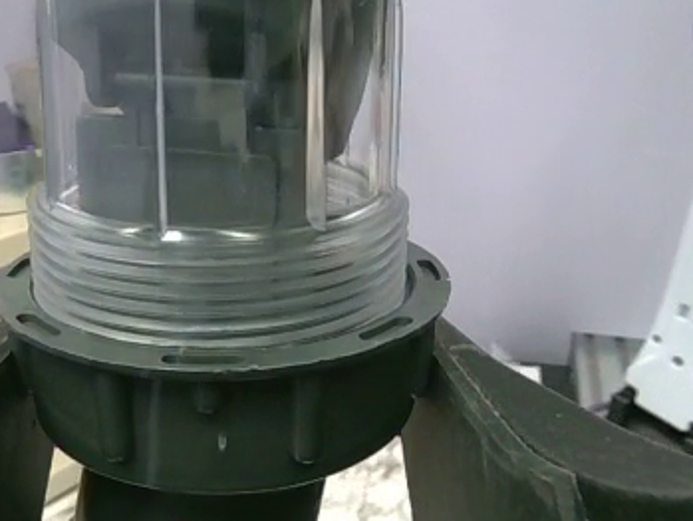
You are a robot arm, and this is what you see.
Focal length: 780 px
Along the camera's viewing axis, the spot at pixel (680,44) is 69.7 cm out.
The picture puts the spot at pixel (324,339) at a depth of 10.2 cm.
The picture puts the spot at pixel (471,390) at a depth of 10.3 cm.
The camera depth at the spot at pixel (467,243) is 81.7 cm.
